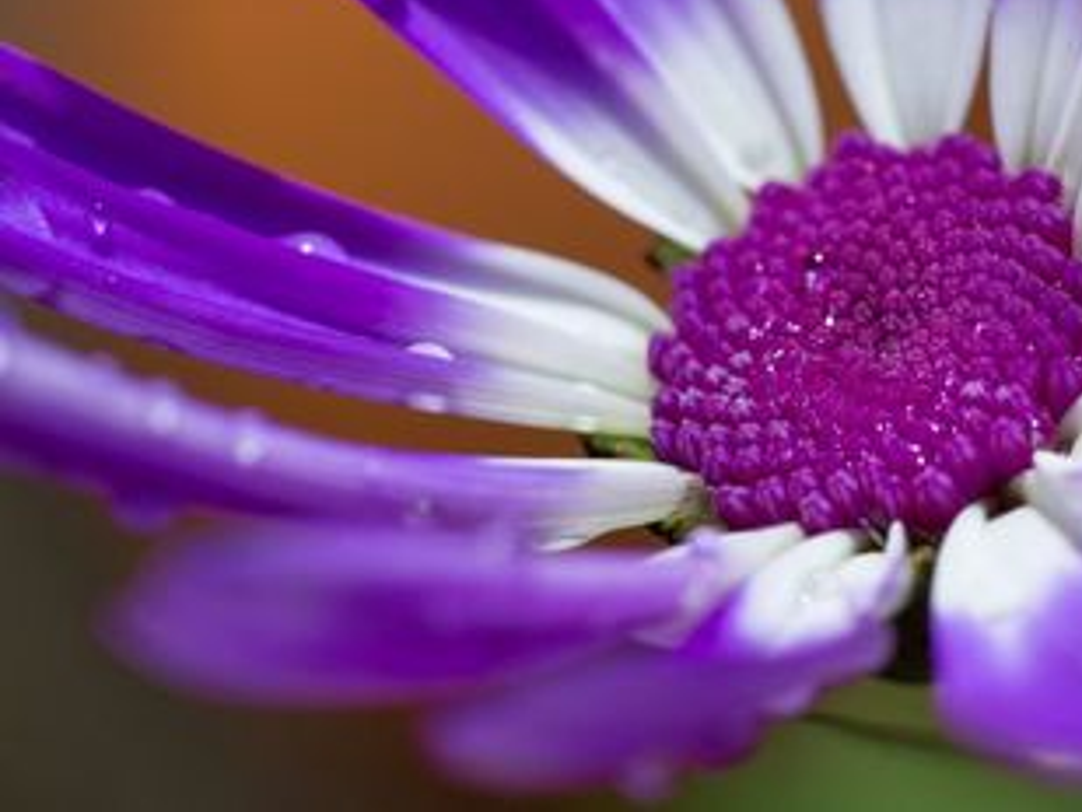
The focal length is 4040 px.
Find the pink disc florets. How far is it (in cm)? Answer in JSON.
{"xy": [880, 341], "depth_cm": 11.1}
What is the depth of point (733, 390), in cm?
11.0
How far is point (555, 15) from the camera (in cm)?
11.7
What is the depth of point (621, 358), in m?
0.12
